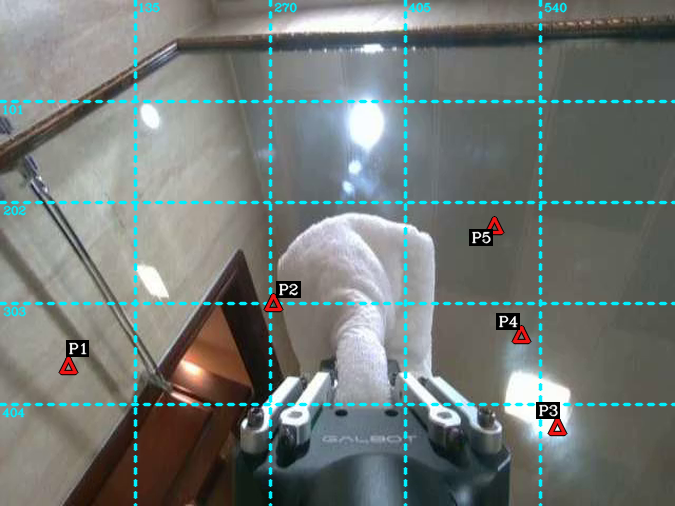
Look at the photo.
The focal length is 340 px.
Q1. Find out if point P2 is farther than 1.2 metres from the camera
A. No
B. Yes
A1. B

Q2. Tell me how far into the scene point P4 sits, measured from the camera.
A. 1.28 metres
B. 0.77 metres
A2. A

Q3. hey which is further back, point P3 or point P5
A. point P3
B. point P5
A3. A

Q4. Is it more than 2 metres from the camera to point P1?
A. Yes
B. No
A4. B

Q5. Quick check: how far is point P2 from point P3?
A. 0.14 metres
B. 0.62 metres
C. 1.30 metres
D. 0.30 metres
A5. C

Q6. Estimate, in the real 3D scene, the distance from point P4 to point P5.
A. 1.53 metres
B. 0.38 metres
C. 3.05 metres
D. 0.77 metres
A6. B

